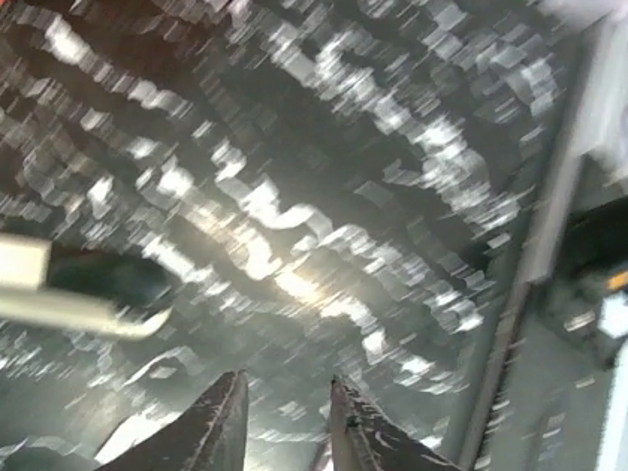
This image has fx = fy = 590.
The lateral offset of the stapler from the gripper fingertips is 0.137 m left.
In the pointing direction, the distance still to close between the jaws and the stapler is 0.112 m.
